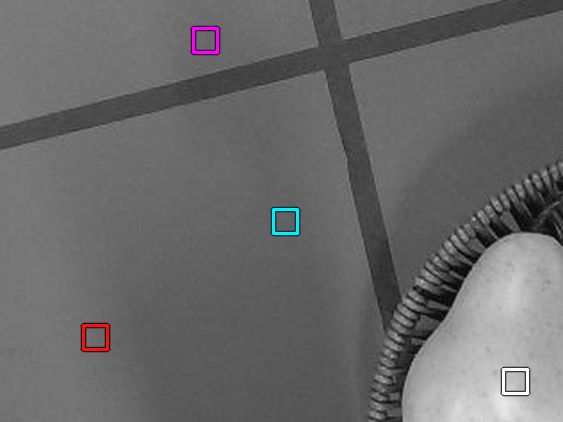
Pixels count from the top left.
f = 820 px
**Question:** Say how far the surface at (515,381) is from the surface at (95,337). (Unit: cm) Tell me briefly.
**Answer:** roughly 19.1 cm

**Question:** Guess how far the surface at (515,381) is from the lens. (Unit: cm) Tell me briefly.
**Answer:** Roughly 26.5 cm.

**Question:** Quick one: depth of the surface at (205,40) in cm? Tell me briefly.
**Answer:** Roughly 35.6 cm from the viewpoint.

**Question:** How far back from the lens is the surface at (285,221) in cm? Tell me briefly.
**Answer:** About 35.7 cm from the camera.

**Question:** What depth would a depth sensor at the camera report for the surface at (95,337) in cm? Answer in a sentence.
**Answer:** I'd say 37.4 cm.

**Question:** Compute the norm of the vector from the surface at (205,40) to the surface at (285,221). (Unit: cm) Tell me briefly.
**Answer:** Just about 8.6 cm.

